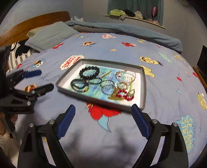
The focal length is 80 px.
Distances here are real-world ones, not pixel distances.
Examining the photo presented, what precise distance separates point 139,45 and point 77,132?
2.503 ft

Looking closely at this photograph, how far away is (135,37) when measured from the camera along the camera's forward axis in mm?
833

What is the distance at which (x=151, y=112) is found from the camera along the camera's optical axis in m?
0.19

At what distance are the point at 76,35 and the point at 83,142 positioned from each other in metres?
1.05

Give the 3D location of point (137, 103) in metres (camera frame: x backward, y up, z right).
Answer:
(-0.220, -0.055, 0.106)

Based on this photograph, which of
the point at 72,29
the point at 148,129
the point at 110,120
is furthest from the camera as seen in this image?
the point at 72,29

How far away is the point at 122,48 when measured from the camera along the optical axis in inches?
20.72

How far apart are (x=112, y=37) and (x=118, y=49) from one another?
35.5cm

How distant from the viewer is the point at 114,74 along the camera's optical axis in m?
0.32

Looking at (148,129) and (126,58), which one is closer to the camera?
(148,129)

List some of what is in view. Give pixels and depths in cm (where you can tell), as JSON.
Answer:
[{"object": "pink cord bracelet", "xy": [127, 76]}, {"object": "wooden headboard", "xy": [33, 24]}, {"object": "pillow", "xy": [50, 35], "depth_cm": 64.7}]

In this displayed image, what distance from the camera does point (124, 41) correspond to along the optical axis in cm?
66.3

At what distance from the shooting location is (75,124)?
0.18 meters

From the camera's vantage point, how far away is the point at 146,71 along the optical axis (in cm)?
33.1

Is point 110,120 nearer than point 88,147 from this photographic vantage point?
No

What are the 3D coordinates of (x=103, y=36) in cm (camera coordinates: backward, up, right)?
(-76.2, 53.6, 1.2)

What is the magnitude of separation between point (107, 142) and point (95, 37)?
0.88 metres

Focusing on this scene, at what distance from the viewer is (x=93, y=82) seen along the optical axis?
0.967 ft
